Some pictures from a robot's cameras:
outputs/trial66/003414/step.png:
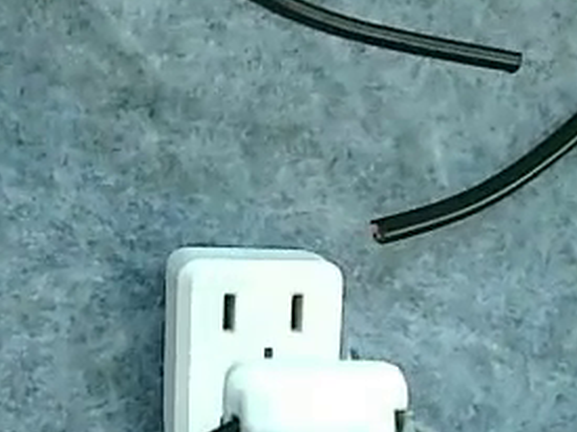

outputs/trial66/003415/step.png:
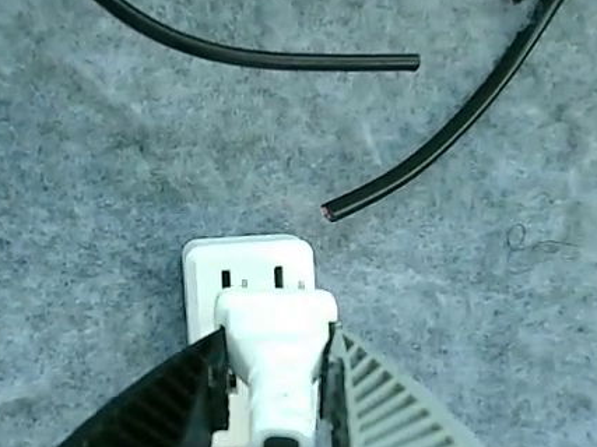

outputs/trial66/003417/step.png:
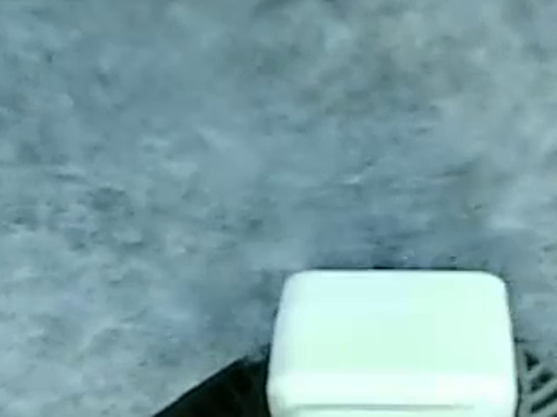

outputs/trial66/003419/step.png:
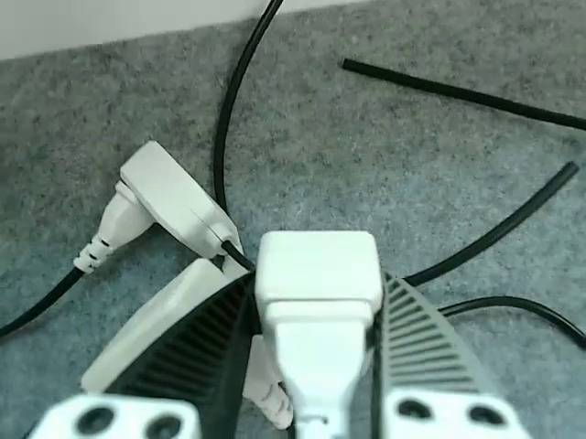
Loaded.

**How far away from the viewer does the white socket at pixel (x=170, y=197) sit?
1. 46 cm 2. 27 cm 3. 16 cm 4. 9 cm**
3.

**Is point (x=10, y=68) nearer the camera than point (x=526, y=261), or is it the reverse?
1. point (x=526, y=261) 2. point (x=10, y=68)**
1.

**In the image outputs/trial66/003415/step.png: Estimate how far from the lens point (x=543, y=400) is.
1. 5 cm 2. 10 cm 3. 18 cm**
3.

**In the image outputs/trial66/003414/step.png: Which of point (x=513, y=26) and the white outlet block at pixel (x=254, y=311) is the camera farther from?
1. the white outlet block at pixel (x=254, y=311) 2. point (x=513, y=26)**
2.

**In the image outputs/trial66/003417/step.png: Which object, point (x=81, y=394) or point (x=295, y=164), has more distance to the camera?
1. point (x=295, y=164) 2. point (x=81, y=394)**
2.

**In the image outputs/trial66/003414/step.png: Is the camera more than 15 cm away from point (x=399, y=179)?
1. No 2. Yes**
2.

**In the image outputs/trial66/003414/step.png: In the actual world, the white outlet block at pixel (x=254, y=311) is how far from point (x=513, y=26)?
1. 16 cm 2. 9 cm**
2.

